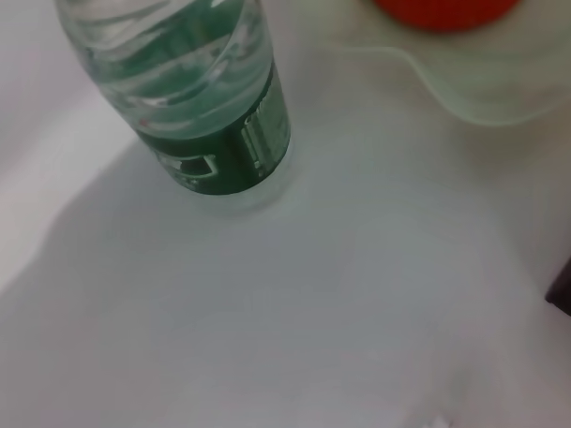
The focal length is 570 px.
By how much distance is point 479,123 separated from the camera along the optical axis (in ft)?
0.87

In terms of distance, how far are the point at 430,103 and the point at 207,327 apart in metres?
0.15

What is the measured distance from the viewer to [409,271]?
0.808ft

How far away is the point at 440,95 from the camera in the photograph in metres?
0.27

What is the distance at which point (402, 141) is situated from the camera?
26.8 cm

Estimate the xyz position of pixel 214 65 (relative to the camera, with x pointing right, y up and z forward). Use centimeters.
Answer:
(-2.1, 4.4, 17.0)

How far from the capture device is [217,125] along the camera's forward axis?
189mm

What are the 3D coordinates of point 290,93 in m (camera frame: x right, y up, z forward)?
(0.002, 0.061, 0.284)

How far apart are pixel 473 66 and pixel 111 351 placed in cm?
21.4

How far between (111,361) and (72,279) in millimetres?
43

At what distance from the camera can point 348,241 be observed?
25.4 centimetres

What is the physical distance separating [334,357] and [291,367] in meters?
0.02

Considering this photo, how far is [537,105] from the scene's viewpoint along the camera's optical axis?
0.27m

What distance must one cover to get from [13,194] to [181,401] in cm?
13.4

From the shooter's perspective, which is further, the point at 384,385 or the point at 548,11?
the point at 548,11

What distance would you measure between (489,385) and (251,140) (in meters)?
0.14

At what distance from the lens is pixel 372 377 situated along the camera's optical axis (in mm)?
233

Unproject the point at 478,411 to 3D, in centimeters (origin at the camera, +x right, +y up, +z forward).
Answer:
(7.6, -7.8, 22.4)

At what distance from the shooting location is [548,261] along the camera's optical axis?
24.0cm

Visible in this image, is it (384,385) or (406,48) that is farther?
(406,48)
